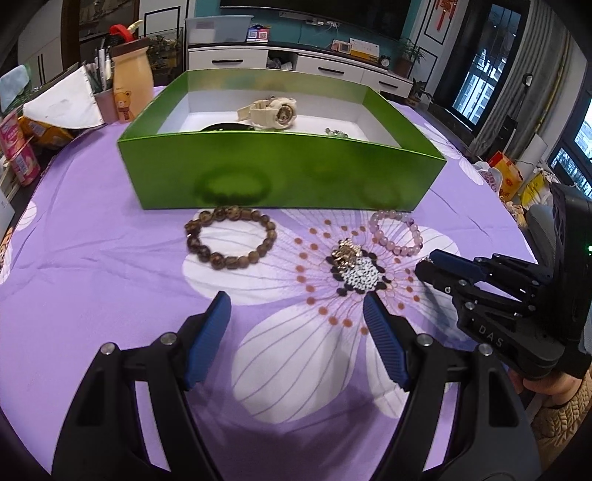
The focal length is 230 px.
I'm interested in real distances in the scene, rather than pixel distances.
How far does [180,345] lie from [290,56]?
2.012m

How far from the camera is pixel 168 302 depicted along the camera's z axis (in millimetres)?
130

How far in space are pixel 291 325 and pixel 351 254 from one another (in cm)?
7.3

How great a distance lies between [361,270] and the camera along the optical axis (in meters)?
0.175

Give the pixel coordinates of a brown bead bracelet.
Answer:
[231,237]

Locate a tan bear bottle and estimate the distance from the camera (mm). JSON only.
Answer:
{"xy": [128, 87], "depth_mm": 215}

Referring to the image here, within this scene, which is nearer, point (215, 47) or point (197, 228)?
point (197, 228)

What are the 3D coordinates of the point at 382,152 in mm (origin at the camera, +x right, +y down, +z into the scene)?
(66, -63, 158)

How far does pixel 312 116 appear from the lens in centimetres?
32.4

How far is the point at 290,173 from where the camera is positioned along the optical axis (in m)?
0.166

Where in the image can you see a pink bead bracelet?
(396, 233)

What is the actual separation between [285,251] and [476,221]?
0.283 metres

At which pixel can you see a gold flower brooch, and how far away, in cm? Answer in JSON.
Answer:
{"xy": [347, 254], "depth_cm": 17.4}

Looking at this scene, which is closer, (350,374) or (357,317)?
(350,374)

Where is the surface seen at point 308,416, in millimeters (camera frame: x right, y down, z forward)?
(7, 109, 104)

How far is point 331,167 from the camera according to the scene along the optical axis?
16.6 centimetres

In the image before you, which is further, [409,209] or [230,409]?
[409,209]

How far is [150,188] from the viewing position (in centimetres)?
15.2

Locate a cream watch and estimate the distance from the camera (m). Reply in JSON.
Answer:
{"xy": [272, 113], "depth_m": 0.253}

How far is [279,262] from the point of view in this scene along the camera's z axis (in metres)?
0.165

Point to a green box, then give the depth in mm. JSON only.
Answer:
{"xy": [281, 174], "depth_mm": 166}

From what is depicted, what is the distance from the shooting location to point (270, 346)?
0.129m

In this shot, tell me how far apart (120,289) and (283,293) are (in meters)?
0.122
